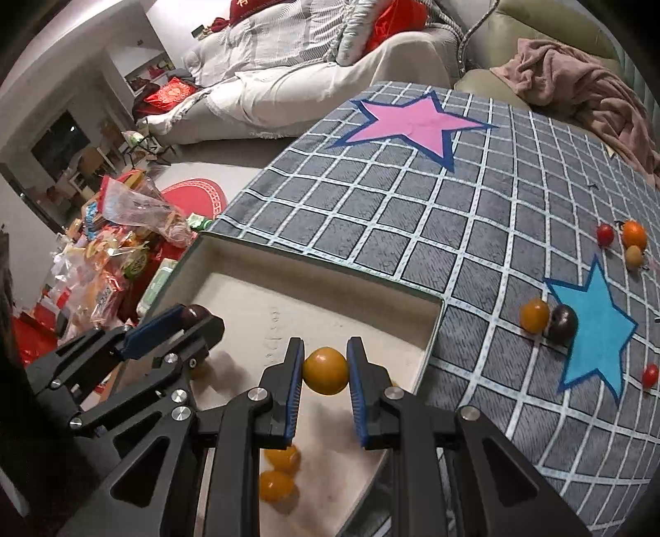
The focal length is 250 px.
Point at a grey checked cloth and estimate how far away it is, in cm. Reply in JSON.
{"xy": [477, 236], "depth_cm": 17.8}
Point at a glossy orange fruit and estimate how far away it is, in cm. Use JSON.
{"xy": [326, 366], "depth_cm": 10.2}
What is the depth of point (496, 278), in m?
0.158
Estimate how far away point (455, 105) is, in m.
0.293
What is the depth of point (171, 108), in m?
1.545
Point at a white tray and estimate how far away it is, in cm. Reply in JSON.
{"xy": [271, 295], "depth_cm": 19.6}
